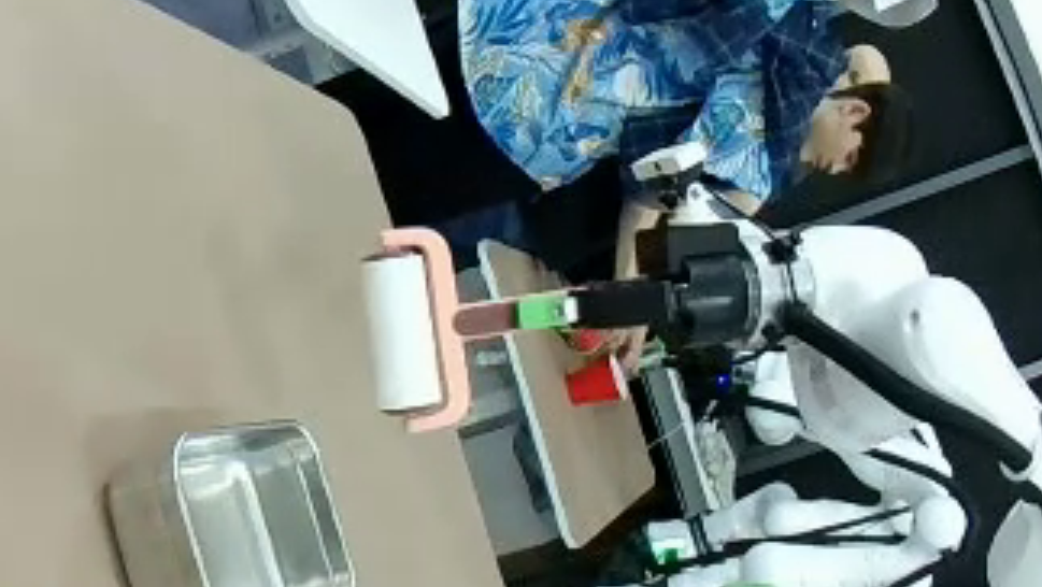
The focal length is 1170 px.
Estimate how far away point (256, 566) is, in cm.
68.1
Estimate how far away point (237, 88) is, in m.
0.985
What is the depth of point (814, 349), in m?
0.811
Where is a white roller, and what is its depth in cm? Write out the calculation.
Position in the image: (391, 278)
Edges: (390, 255), (413, 411)
Size in pixels = sqrt((413 - 390)**2 + (411 - 255)**2) = 158 px
True size ~ 10.3 cm
Depth = focal length * true size / size in pixels = 1170 * 10.3 / 158 = 76.3 cm
